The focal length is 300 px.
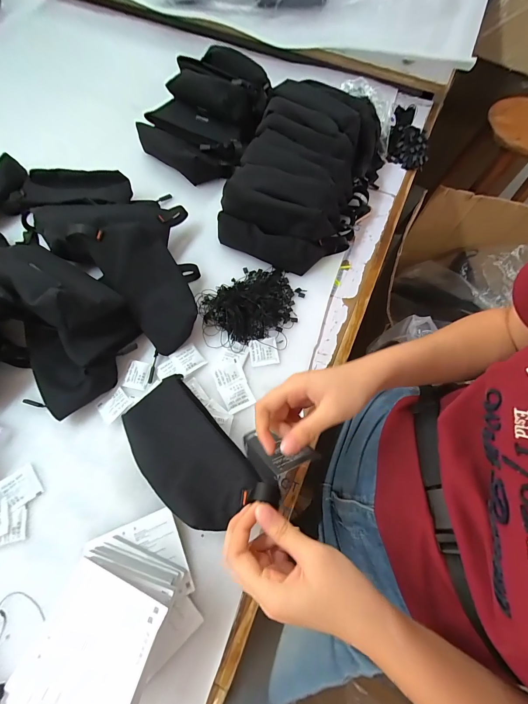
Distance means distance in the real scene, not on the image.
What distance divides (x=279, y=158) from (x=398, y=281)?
75.0cm

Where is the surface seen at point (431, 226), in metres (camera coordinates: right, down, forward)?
(0.519, -0.389, 0.920)

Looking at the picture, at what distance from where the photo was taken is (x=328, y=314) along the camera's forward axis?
1.543 feet

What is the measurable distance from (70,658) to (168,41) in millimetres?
1109

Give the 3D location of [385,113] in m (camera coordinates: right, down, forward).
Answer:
(0.241, -0.472, 0.586)

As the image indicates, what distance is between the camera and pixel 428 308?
97.2cm

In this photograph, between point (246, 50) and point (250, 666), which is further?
point (246, 50)

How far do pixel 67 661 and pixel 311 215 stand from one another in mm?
546

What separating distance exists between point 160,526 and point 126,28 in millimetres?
1065

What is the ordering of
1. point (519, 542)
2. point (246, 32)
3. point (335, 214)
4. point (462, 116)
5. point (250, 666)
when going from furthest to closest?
point (462, 116) → point (246, 32) → point (335, 214) → point (250, 666) → point (519, 542)

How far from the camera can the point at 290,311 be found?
45.9 centimetres

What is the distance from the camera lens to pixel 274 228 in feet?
1.502

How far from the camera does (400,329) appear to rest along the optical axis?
62.6cm

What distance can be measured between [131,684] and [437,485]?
1.016ft

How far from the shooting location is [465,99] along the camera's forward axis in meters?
1.012

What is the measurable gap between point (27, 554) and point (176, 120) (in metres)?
0.697

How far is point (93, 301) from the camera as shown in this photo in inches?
14.57

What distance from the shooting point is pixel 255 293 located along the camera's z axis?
0.453 meters

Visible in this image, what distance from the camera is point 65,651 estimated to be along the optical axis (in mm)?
247

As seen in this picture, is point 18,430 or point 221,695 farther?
point 18,430

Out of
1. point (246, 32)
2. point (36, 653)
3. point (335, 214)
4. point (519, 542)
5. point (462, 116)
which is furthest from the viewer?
point (462, 116)

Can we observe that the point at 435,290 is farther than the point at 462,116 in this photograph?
No

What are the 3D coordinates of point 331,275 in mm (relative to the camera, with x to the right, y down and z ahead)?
(113, -127, 494)
